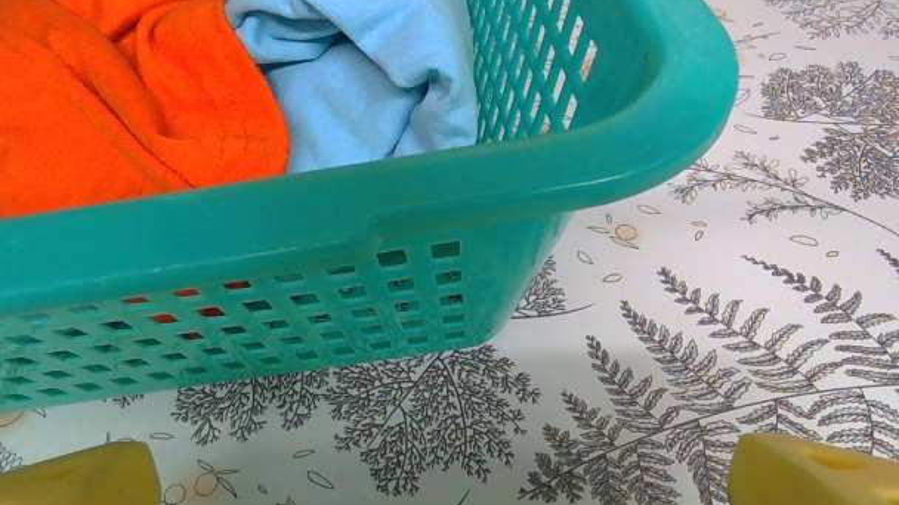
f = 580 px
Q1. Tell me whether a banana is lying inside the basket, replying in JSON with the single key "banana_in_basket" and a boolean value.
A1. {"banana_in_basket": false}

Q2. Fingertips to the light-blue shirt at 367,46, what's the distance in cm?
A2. Distance from the claw tips to the light-blue shirt at 367,46 is estimated at 13.1 centimeters.

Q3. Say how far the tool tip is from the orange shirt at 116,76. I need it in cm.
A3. The distance separating the orange shirt at 116,76 from the fingertips is 17.3 centimeters.

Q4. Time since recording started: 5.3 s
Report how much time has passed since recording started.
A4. 5.3 s

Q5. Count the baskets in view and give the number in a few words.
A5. One basket

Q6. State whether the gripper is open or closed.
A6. Open

